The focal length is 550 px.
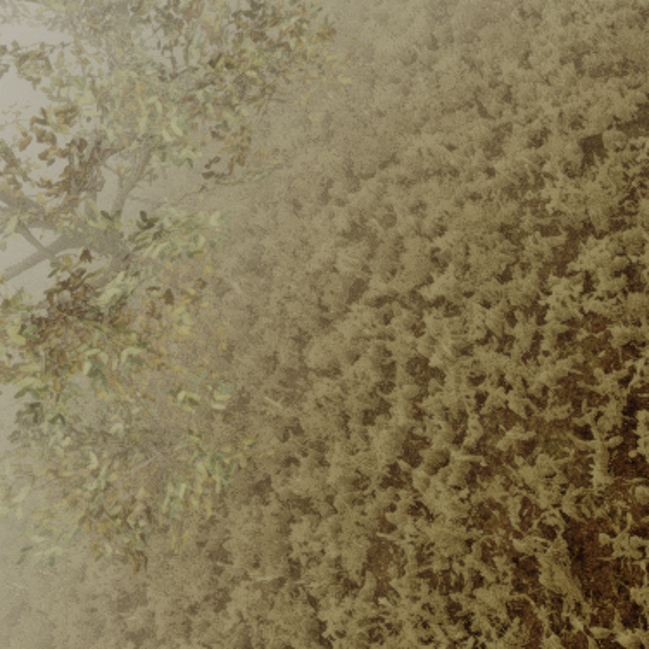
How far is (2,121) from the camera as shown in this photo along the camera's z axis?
30.3m

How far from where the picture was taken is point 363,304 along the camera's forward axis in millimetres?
8339

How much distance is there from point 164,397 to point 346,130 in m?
5.84

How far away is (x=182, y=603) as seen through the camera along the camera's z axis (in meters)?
8.33

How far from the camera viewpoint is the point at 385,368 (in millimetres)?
7917

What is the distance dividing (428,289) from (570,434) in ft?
8.61

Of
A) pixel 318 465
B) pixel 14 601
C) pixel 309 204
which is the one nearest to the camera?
pixel 318 465

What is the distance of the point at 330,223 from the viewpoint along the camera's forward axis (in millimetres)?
9307

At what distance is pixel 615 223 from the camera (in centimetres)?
659

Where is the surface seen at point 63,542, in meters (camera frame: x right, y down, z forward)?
(-4.66, 3.76, 10.38)

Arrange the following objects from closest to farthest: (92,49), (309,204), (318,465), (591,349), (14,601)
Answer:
1. (591,349)
2. (318,465)
3. (309,204)
4. (14,601)
5. (92,49)

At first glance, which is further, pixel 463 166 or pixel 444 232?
pixel 463 166

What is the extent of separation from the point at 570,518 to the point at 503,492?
64 centimetres

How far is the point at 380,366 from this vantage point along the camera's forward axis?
7.98 metres

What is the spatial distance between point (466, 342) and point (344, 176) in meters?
4.16

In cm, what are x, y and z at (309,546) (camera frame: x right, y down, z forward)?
(-20, 264, 735)

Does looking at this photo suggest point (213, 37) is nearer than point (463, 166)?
Yes

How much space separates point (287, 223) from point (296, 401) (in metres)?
3.11

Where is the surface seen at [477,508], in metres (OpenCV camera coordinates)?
(1.65, 1.93, 6.52)

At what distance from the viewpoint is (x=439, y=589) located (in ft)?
21.4

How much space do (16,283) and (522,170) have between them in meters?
16.1

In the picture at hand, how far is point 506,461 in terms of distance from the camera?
6496 millimetres

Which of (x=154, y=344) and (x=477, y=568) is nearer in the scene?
(x=154, y=344)
